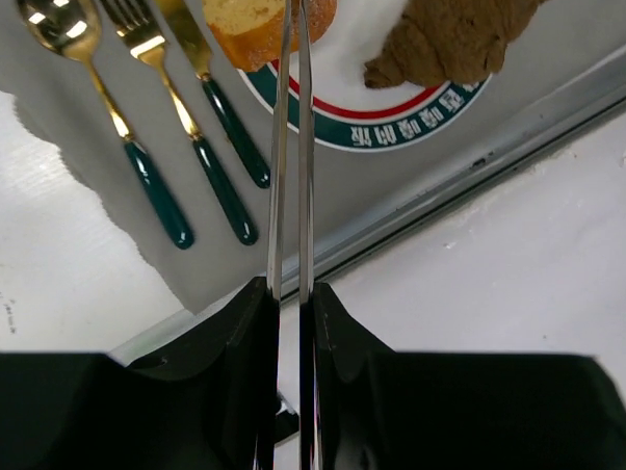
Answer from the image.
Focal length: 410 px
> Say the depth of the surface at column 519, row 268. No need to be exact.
373 mm.
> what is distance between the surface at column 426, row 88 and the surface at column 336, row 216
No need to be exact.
roughly 113 mm
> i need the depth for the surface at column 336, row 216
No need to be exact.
Maybe 317 mm.
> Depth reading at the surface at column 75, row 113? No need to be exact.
The camera is 256 mm from the surface at column 75, row 113.
